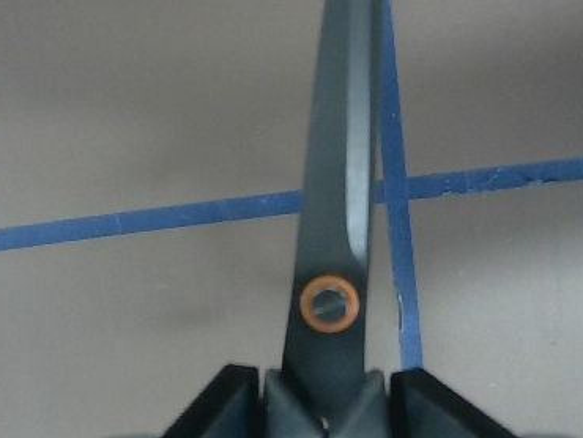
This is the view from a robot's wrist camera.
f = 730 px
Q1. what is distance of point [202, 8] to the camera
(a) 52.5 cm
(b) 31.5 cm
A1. b

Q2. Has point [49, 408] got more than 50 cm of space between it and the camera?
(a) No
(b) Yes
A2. a

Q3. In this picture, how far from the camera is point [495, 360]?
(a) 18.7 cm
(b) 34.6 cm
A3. b

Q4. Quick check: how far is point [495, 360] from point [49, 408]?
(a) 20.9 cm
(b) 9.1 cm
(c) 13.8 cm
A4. a

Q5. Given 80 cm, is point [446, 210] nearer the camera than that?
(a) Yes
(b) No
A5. a

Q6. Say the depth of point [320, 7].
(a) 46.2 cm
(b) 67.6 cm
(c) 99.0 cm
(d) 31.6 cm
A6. d

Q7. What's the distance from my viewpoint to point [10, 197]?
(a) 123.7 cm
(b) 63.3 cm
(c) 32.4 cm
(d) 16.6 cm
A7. c

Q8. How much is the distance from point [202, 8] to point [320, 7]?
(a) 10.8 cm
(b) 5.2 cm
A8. b

